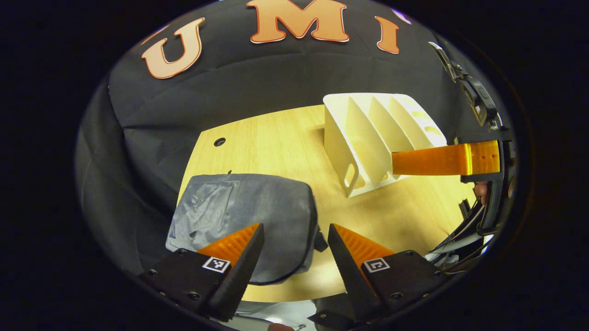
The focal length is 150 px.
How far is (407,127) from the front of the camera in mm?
342

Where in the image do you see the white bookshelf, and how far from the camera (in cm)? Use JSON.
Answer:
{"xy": [368, 138], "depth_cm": 33.1}

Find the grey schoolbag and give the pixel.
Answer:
(249, 216)

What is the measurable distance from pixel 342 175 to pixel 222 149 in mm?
449

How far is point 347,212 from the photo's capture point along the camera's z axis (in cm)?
32.3

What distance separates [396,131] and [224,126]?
69.1cm

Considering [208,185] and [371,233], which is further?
[208,185]

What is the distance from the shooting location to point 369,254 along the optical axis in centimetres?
8.0

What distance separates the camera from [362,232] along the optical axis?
286 mm

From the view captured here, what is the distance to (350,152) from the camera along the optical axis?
27.6cm

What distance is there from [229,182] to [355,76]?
700 millimetres

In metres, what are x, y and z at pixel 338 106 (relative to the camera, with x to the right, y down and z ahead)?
(0.128, -0.201, 0.370)

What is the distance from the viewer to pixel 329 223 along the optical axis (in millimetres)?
313

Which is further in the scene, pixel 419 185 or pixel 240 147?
pixel 240 147

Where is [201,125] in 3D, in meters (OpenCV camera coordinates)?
(-0.433, -0.232, 0.567)

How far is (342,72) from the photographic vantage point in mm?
483

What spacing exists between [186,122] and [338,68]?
0.734 m

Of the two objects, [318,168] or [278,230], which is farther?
[318,168]

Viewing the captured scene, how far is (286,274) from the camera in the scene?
0.207 meters
